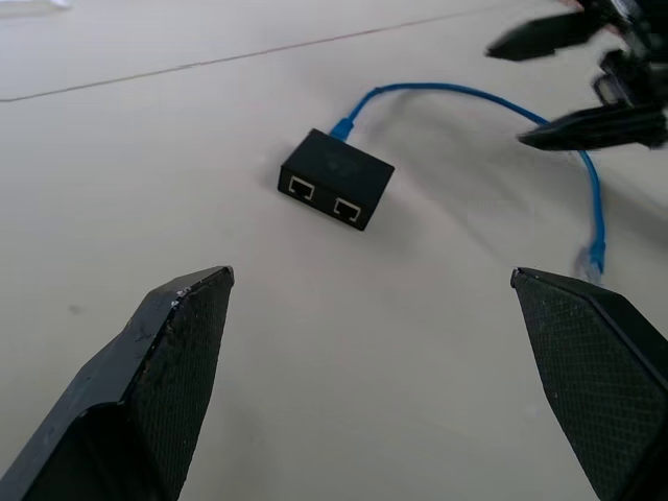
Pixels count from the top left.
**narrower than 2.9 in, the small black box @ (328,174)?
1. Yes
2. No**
1

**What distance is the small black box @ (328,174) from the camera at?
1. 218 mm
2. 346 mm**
1

